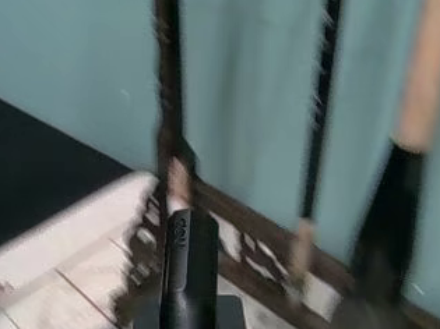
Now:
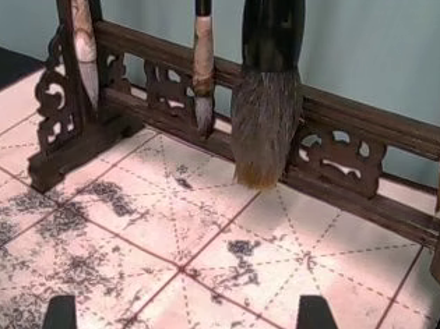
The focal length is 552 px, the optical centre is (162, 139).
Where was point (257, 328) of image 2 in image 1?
out of view
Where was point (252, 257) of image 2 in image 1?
out of view
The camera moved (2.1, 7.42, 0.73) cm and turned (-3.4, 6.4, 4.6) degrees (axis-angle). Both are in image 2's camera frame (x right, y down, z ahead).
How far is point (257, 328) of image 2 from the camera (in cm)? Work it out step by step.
Same point in image 1: out of view, so can't triangulate
Depth by eye ≈ 26.9 cm
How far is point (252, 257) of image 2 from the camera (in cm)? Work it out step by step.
Same point in image 1: out of view, so can't triangulate
Depth by eye ≈ 30.6 cm
